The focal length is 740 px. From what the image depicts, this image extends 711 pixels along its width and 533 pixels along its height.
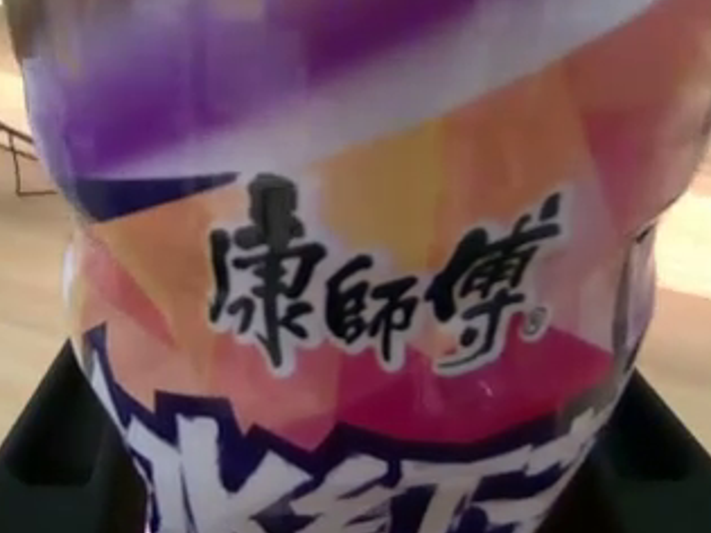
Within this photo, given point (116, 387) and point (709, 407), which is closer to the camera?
point (116, 387)

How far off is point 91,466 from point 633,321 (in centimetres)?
6.0

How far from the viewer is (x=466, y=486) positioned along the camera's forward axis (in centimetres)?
7.1

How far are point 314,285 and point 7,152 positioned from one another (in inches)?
27.73

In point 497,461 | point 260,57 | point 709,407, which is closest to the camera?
point 260,57

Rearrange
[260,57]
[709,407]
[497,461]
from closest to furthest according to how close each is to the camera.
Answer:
[260,57]
[497,461]
[709,407]

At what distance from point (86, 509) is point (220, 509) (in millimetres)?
16

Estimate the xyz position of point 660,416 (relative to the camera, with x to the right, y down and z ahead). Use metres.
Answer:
(0.037, 0.018, 0.094)

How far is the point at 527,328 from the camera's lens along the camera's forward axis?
0.06 m

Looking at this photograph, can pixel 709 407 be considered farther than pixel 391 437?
Yes

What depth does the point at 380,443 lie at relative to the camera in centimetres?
6.6

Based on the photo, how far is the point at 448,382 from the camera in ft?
0.21

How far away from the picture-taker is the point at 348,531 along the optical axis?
71mm

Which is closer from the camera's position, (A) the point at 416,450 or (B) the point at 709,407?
(A) the point at 416,450

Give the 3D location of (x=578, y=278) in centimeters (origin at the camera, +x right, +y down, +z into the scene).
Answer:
(1.8, 0.1, 6.3)

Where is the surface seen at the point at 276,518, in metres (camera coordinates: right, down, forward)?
(-0.008, 0.024, 0.070)

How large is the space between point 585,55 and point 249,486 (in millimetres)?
46

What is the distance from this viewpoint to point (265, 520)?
0.07 m

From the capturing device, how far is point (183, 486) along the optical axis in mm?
70

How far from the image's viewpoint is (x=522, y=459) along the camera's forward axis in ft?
0.23

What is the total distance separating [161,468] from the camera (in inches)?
2.77

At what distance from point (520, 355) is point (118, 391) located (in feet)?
0.12

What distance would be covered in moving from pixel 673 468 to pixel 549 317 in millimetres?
36
